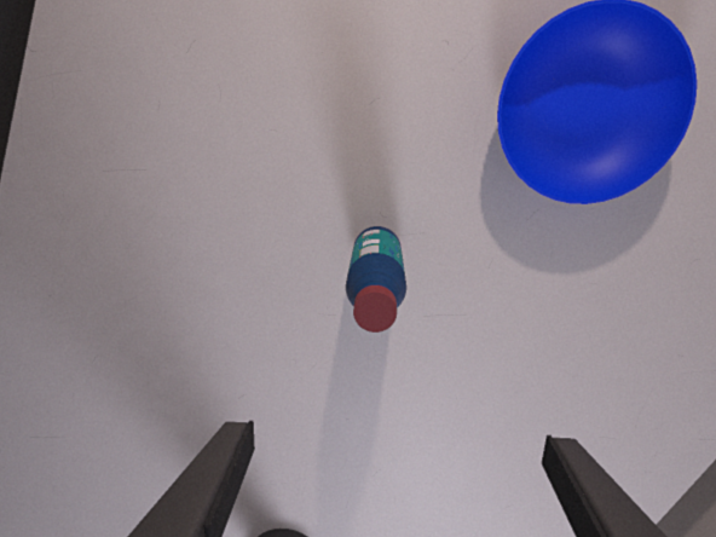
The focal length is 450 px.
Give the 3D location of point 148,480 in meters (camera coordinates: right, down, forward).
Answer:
(-0.259, 0.262, 0.559)

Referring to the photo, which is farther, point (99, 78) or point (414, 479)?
point (414, 479)

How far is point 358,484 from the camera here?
21.44 inches

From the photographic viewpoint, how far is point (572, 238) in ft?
1.419

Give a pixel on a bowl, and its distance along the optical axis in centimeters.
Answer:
[596, 100], 38.7 centimeters

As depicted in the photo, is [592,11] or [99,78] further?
[99,78]

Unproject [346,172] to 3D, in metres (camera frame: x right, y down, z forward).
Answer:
(-0.011, -0.091, 0.423)

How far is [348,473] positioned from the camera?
0.540m

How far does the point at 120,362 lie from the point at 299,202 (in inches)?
10.91

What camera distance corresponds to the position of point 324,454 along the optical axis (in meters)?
0.532

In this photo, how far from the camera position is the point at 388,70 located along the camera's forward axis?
392mm

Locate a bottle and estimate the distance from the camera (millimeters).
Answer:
(376,278), 321 millimeters

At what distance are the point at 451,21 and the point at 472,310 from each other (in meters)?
0.271

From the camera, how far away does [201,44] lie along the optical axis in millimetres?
393

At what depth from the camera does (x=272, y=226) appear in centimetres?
44.4

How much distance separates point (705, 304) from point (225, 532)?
61.9cm

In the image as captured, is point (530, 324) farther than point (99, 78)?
Yes

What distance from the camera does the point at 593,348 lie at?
0.470m

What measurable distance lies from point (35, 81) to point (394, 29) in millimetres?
329
